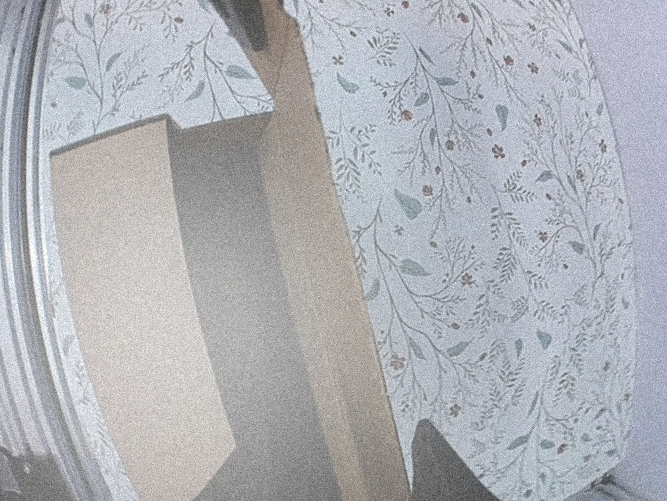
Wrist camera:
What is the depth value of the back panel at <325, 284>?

4.8 inches.

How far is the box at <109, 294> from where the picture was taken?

4.9 inches.

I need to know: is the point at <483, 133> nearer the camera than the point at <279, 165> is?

No.

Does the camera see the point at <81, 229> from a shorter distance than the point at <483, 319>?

Yes.

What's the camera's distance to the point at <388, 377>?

13.2 inches.

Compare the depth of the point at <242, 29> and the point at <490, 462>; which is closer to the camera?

The point at <242, 29>.

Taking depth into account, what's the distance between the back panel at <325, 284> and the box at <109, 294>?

3.4 inches.

